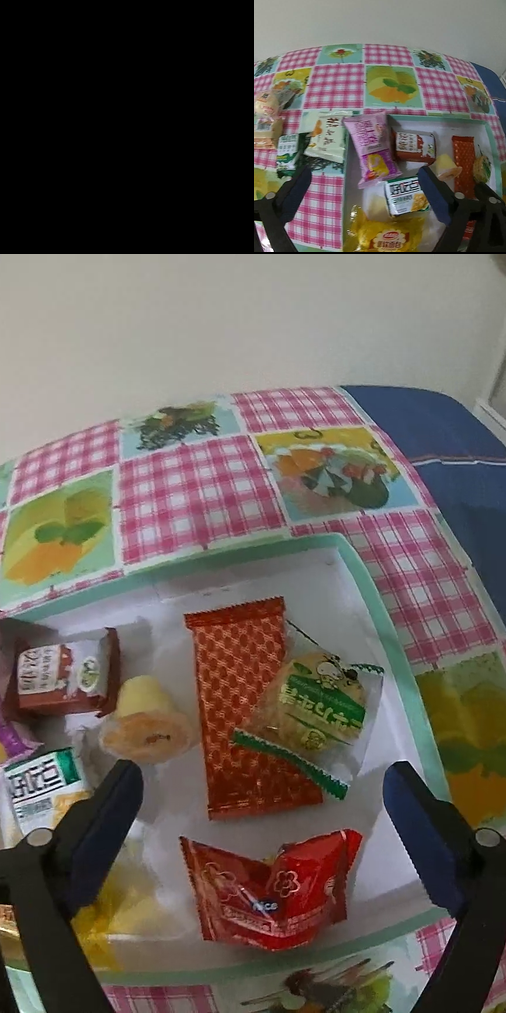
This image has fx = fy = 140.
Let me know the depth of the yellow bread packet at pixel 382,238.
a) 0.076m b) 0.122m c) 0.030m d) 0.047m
b) 0.122m
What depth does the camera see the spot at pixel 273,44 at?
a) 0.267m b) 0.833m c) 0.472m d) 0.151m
a) 0.267m
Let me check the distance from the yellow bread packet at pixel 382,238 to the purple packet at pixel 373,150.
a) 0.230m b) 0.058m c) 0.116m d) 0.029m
c) 0.116m
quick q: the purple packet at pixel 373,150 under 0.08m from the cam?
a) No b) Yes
a) No
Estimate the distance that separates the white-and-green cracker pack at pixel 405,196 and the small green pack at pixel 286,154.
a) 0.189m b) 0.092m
a) 0.189m
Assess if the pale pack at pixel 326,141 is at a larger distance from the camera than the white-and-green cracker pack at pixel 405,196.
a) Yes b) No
a) Yes
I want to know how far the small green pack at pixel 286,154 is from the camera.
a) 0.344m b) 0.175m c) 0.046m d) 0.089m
b) 0.175m
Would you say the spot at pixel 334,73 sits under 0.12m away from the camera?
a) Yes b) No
b) No
